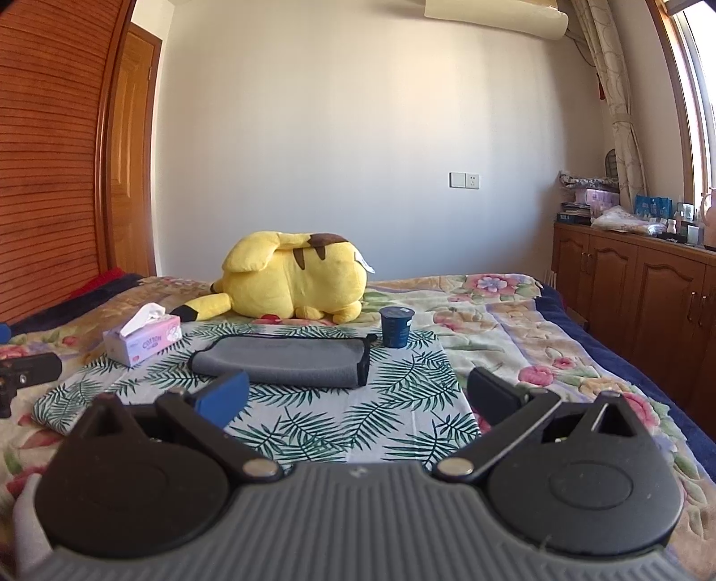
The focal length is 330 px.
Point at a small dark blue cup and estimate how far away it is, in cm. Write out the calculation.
Location: (394, 317)
Edges: (397, 306), (397, 348)
Size in the image = 348 - 306 = 42 px
True size ~ 8.1 cm
Depth = focal length * true size / size in the image = 330 * 8.1 / 42 = 63.6 cm
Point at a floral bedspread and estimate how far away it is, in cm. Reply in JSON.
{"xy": [486, 319], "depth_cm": 80.9}
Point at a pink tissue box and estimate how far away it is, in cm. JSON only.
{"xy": [130, 350], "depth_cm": 48.5}
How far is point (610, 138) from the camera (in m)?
1.435
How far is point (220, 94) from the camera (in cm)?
162.9
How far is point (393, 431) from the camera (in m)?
0.382
